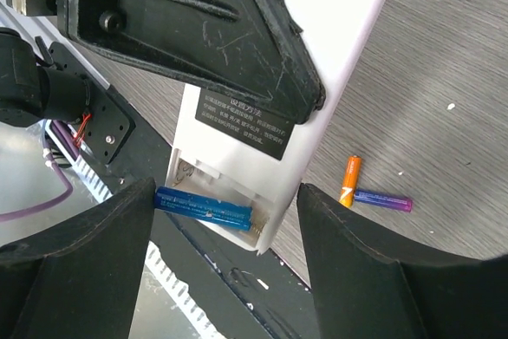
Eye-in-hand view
right of the claw: the blue battery at x=175, y=201? -> No.
right of the claw: the dark label? -> Yes.
right of the claw: the orange cylindrical battery at x=354, y=162? -> Yes.
How far forward must the end effector still travel before its fingertips draw even with the orange cylindrical battery at x=354, y=162, in centimeters? -> 8.7 cm or so.
Range to the dark label, in centimeters? -> Close to 11.8 cm.
